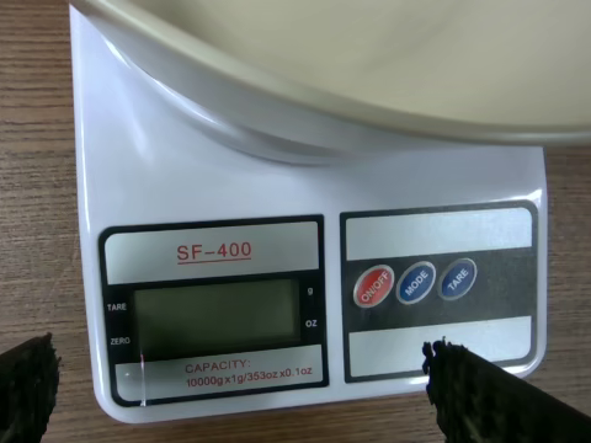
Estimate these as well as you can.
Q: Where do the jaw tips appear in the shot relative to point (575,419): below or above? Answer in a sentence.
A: In the shot, the jaw tips are above point (575,419).
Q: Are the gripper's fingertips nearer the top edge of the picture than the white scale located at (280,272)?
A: No.
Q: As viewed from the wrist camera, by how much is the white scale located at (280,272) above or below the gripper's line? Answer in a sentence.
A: Measured in the wrist cam image, the white scale located at (280,272)'s vertical distance from the end effector's aim line is 0.4 cm up.
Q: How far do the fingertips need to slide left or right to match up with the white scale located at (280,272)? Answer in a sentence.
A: For the fingers to line up with the white scale located at (280,272), the hand should shift 1.0 cm to the right.
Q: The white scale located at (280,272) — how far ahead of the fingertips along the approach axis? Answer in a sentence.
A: The forward offset of the white scale located at (280,272) from the gripper's fingertips along the tool axis is 3.4 cm.
